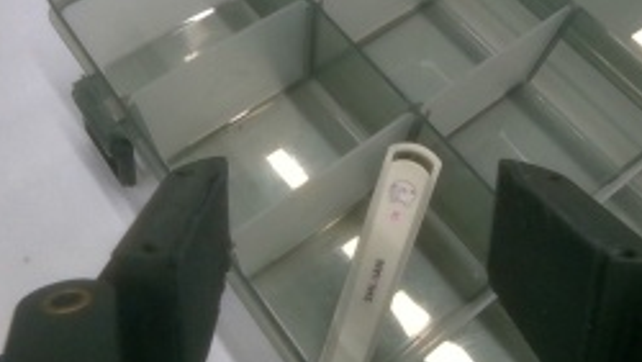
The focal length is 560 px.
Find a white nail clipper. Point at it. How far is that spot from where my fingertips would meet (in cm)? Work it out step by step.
Where the fingertips would meet: at (353, 194), depth ≈ 11.2 cm
White nail clipper: at (407, 175), depth ≈ 14.8 cm
Forward = object depth - fingertip depth = 14.8 - 11.2 = 3.6 cm
Right of the fingertips ≈ 1.7 cm
Down from the fingertips ≈ -0.3 cm
Straight-line distance = √(forward² + right² + down²) = √(3.6² + 1.7² + (-0.3)²) = 4.0 cm
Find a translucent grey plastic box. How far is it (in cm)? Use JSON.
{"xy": [327, 26], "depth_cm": 16.5}
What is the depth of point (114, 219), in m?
0.18
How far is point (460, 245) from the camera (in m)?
0.18
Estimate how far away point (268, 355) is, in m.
0.16
